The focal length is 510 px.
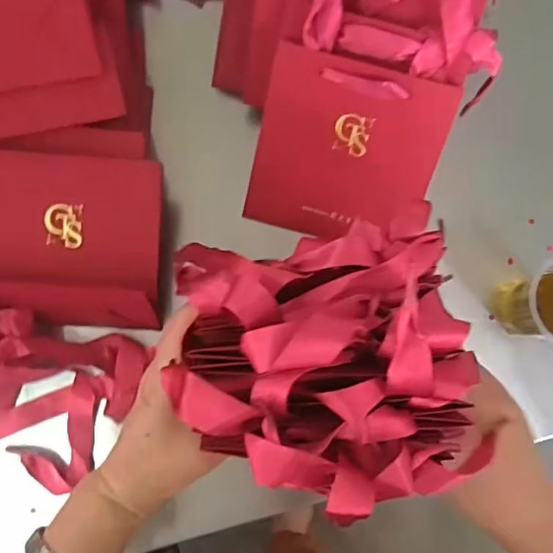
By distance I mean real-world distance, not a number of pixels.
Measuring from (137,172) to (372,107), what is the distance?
183 mm

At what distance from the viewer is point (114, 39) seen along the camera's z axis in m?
0.398

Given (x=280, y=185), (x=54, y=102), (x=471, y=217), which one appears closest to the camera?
(x=54, y=102)

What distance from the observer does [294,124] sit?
1.321 feet

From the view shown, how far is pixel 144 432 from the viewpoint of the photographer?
0.311 m

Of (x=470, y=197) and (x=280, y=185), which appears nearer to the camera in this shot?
(x=280, y=185)

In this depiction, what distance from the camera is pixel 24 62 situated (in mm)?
373

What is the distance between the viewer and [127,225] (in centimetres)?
39.2

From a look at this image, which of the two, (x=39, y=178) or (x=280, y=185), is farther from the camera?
(x=280, y=185)

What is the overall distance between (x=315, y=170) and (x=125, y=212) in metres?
0.151

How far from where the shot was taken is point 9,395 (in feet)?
1.340

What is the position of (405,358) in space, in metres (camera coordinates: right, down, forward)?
(0.060, 0.038, 0.239)

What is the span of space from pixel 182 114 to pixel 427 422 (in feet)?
1.245

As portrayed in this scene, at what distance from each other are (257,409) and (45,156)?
0.865 feet

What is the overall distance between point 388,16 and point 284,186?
14.6 centimetres

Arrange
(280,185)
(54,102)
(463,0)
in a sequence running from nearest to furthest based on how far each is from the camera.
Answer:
1. (463,0)
2. (54,102)
3. (280,185)

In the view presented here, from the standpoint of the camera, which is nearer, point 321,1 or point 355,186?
point 321,1

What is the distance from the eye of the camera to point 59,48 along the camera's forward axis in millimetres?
371

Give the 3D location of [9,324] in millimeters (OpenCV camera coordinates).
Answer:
(-196, 35, 385)

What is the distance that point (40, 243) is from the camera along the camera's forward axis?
0.390m

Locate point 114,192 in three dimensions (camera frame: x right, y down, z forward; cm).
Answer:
(-12.1, -6.3, 39.1)

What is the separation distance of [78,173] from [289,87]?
0.561 feet

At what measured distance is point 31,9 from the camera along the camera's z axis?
1.217ft
